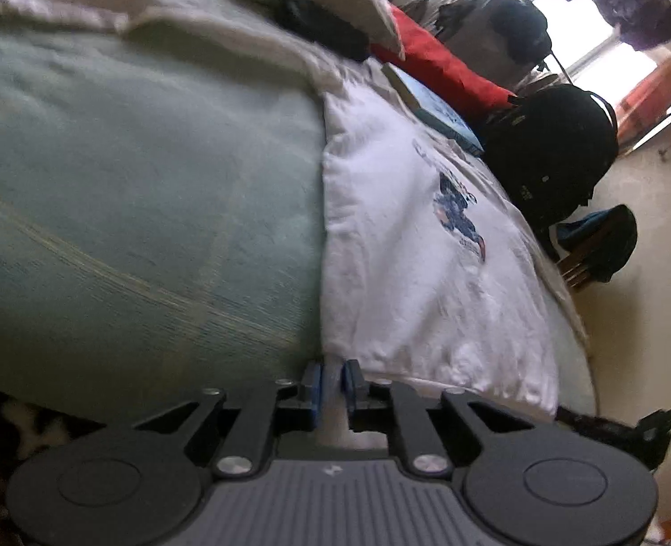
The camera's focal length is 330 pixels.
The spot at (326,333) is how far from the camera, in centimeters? 16.7
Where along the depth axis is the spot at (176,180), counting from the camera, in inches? 6.3
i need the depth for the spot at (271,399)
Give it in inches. 3.4
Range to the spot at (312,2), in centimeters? 48.0
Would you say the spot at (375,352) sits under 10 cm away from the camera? No.
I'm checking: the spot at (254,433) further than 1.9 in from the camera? Yes.
